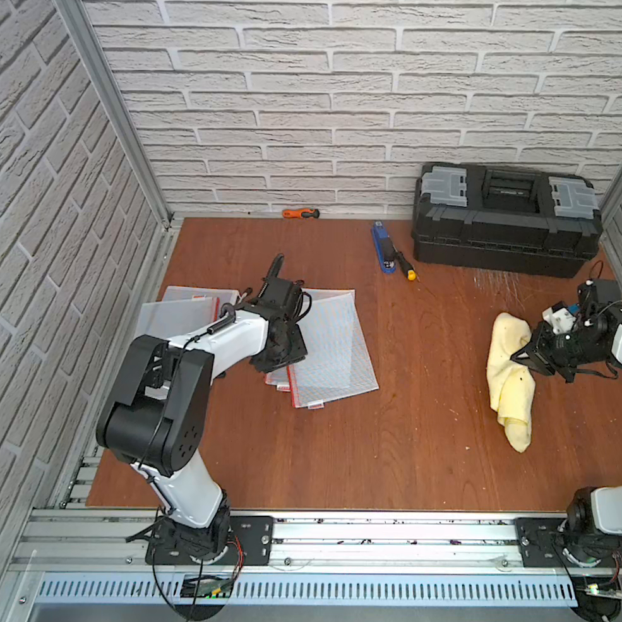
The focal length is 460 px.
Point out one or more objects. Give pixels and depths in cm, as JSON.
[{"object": "black plastic toolbox", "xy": [530, 225], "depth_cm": 98.7}, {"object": "blue tool", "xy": [387, 256], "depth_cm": 109.1}, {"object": "black yellow screwdriver", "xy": [410, 273], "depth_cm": 108.7}]
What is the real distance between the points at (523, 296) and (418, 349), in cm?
29.2
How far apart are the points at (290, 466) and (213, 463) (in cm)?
14.2
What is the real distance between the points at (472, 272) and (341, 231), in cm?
35.3
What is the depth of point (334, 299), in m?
1.067
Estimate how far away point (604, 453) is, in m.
0.856
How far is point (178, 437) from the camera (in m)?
0.468
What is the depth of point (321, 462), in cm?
84.0
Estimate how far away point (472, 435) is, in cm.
87.3
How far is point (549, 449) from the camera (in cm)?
85.7
